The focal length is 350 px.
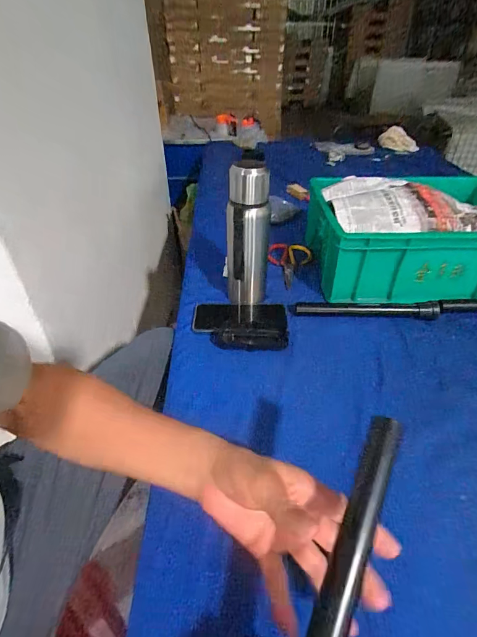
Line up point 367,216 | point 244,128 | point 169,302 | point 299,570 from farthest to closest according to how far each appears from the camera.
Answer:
point 244,128
point 169,302
point 367,216
point 299,570

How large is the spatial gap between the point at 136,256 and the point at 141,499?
71.2cm

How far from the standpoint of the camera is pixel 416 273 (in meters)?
0.61

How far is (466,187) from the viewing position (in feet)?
2.56

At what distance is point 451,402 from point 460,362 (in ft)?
0.29

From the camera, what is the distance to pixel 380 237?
1.855ft

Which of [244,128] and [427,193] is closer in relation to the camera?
[427,193]

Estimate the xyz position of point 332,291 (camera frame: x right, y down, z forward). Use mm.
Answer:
(177, -51, 657)

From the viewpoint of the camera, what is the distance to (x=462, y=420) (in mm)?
454

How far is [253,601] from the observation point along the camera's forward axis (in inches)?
11.60

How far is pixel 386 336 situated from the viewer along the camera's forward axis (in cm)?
56.5

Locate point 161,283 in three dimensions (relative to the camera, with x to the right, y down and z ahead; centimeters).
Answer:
(-29.6, -13.4, 134.6)

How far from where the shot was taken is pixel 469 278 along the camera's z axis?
0.62 metres

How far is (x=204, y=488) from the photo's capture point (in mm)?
319

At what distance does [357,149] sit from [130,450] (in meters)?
1.43

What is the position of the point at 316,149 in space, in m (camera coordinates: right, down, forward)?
(0.302, -0.657, 1.365)

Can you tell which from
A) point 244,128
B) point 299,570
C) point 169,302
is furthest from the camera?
point 244,128

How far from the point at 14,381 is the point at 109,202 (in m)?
0.66

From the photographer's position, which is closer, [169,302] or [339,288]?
[339,288]

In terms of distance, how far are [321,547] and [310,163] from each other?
1.41m

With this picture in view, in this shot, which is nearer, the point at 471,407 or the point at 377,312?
the point at 471,407

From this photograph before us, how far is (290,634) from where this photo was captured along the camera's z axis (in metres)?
0.28

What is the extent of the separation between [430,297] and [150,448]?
0.55 m
